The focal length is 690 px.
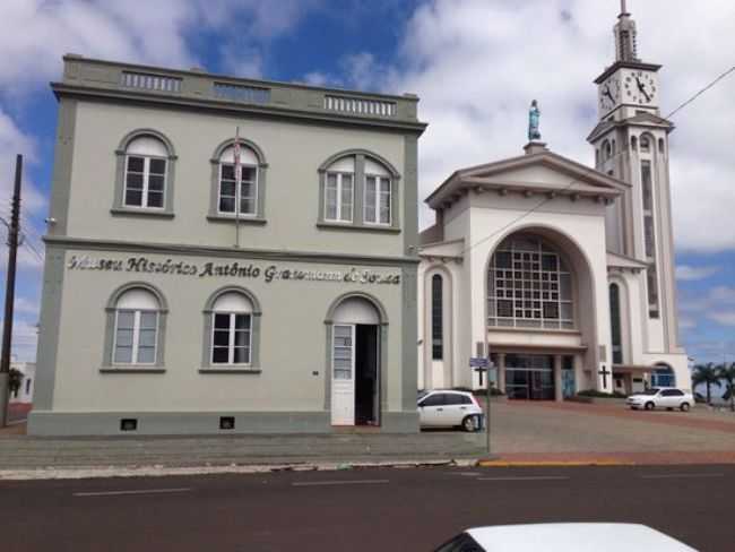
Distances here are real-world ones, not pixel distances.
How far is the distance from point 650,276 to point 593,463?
123ft

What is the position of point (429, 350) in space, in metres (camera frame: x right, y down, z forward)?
(3.84, 4.61, 42.91)

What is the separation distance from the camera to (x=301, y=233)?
63.3ft

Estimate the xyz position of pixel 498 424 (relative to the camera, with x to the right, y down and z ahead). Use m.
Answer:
(4.87, 5.55, 25.72)

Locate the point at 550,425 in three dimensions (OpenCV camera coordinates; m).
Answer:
(6.83, 5.61, 25.80)

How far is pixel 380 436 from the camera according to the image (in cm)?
1773

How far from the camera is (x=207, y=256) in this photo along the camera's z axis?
18453mm

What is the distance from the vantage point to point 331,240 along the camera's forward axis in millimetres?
19453

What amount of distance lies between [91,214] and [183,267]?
8.96 ft

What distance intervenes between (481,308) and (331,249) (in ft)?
82.7

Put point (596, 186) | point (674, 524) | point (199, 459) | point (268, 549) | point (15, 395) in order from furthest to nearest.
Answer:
point (15, 395) → point (596, 186) → point (199, 459) → point (674, 524) → point (268, 549)

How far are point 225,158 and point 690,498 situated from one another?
13.9 metres

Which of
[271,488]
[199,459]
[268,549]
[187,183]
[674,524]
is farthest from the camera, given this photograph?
[187,183]

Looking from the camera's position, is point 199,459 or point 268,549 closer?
point 268,549

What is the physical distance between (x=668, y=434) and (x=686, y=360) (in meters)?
26.7

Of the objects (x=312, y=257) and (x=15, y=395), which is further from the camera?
(x=15, y=395)

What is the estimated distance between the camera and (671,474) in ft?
49.6

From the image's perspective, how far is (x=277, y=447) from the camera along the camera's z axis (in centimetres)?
1667

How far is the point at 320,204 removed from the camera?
64.2ft

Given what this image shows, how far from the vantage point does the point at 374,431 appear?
1841 cm

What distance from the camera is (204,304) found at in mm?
18234

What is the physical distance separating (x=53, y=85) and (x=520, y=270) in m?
34.1

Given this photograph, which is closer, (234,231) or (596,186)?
(234,231)
